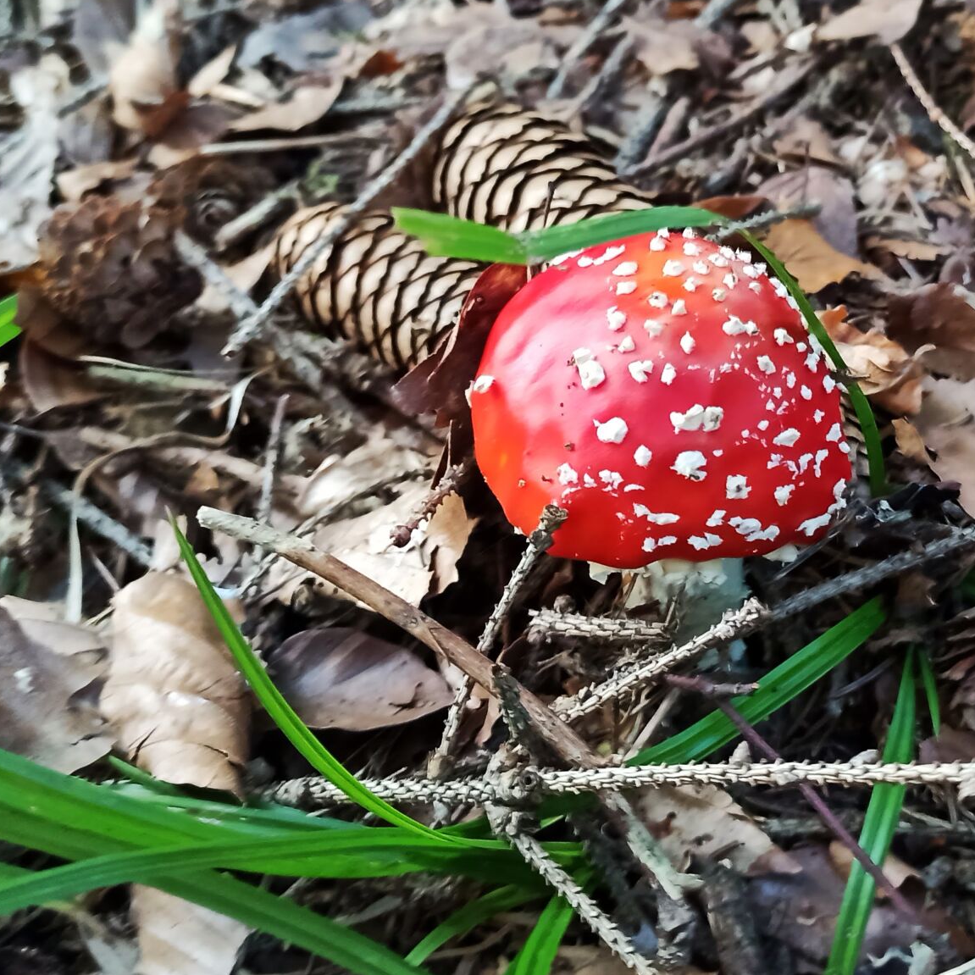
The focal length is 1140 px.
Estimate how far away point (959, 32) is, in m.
0.321
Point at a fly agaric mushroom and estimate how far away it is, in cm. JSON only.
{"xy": [662, 406], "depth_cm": 20.2}
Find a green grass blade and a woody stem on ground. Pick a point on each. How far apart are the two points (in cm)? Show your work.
Green grass blade: pixel (287, 711), depth: about 19.3 cm
Woody stem on ground: pixel (806, 793), depth: about 19.4 cm
Gap across the image: about 8.9 cm
Depth gap = 19.4 - 19.3 = 0.1 cm
Distance = sqrt(gap across the image^2 + depth gap^2) = sqrt(8.9^2 + 0.1^2) = 8.9 cm
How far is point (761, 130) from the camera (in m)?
0.325
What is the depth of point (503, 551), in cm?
25.2
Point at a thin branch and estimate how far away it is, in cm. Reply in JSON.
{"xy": [702, 772], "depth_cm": 18.1}
